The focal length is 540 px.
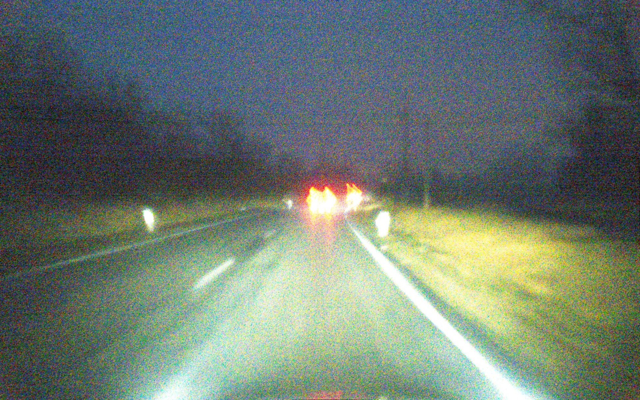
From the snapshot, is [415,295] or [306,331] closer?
[306,331]

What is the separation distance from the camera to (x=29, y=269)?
10898 mm

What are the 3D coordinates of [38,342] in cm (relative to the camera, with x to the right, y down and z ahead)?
(-302, 146, 567)

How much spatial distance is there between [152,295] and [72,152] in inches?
1025

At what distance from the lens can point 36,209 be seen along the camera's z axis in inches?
804

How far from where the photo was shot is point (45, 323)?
651 cm

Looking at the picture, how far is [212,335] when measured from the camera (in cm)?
609

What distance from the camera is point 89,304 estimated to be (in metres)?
7.69

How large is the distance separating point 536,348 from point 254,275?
6.24m

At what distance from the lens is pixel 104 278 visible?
999cm

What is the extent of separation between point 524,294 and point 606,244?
3073mm

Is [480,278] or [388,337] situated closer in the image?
[388,337]

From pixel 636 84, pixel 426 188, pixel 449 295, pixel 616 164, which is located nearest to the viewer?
pixel 449 295

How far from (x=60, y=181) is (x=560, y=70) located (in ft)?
76.3

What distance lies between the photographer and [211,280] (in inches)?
395

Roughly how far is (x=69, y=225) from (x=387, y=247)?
41.9 feet

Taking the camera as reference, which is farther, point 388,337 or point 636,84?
point 636,84

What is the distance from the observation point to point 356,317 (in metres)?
6.91

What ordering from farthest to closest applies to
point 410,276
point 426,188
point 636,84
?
point 426,188 > point 636,84 > point 410,276

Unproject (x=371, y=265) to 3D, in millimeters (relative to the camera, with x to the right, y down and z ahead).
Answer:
(1070, 1510, 12399)

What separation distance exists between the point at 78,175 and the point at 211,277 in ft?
58.6

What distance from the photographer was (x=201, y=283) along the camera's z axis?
965 centimetres

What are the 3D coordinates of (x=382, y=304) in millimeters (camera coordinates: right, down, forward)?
(840, 1522, 7949)
